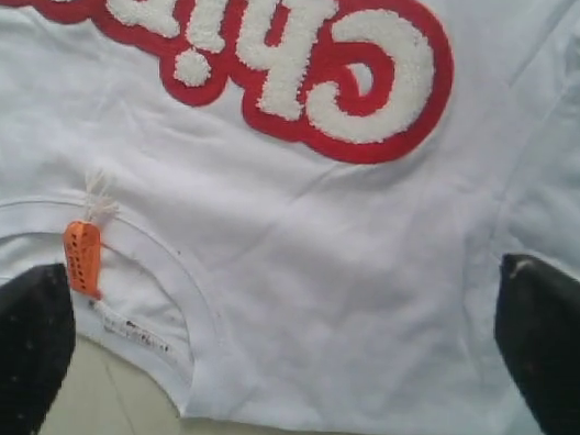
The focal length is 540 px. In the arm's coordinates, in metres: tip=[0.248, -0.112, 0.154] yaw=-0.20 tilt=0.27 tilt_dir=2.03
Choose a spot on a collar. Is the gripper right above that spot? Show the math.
Collar: at (181, 290)
Where the gripper would land: (333, 169)
Gap right in the picture ≈ -0.083 m
Gap up in the picture ≈ -0.072 m
Picture right, in the arm's axes = (cos(yaw), sin(yaw)) = (cos(-0.20), sin(-0.20)) = (0.980, -0.199)
Picture up, in the arm's axes = (-sin(yaw), cos(yaw)) = (0.199, 0.980)
Move = gap right * picture right + gap up * picture up = -0.083 * (0.980, -0.199) + (-0.072) * (0.199, 0.980) = (-0.096, -0.054) m
New position = tip + move = (0.248, -0.112) + (-0.096, -0.054) = (0.152, -0.166) m
Distance to move = sqrt((-0.096)^2 + (-0.054)^2) = 0.110 m
Lined up (within 0.02 m)? 0.110 >= 0.02, so no
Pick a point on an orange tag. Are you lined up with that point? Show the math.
Orange tag: at (82, 257)
Where the gripper would land: (333, 169)
Gap right in the picture ≈ -0.135 m
Gap up in the picture ≈ -0.052 m
Picture right, in the arm's axes = (cos(yaw), sin(yaw)) = (cos(-0.20), sin(-0.20)) = (0.980, -0.199)
Picture up, in the arm's axes = (-sin(yaw), cos(yaw)) = (0.199, 0.980)
Move = gap right * picture right + gap up * picture up = -0.135 * (0.980, -0.199) + (-0.052) * (0.199, 0.980) = (-0.143, -0.024) m
New position = tip + move = (0.248, -0.112) + (-0.143, -0.024) = (0.105, -0.136) m
Distance to move = sqrt((-0.143)^2 + (-0.024)^2) = 0.145 m
Lined up (within 0.02 m)? 0.145 >= 0.02, so no
